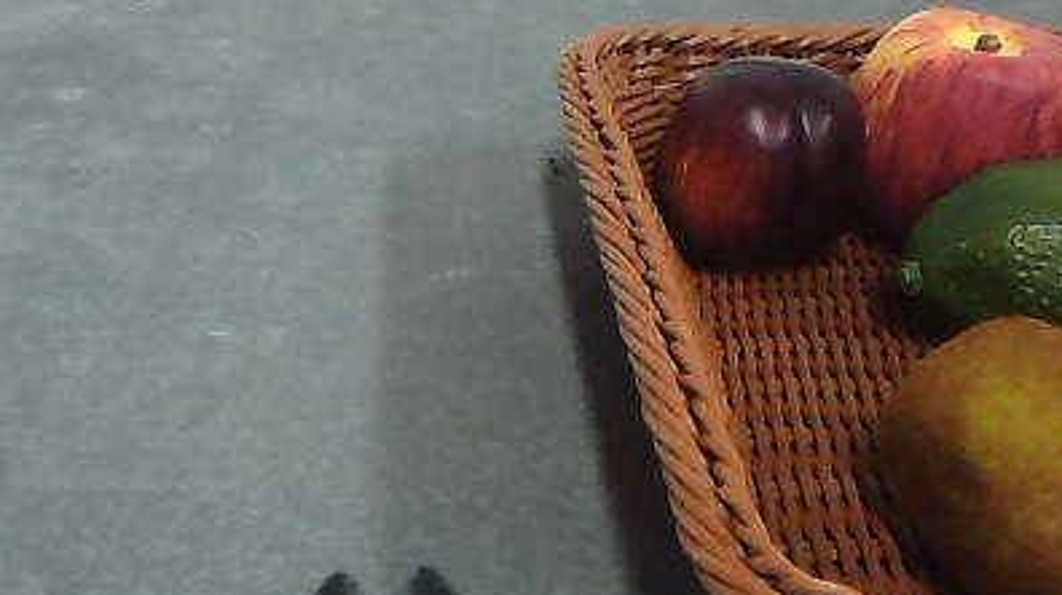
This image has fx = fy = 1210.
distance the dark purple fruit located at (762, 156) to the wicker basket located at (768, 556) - 18 centimetres.
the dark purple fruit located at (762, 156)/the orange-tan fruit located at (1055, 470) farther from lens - The dark purple fruit.
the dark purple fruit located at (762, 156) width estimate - 6 centimetres.
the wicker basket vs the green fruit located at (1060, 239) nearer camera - The wicker basket.
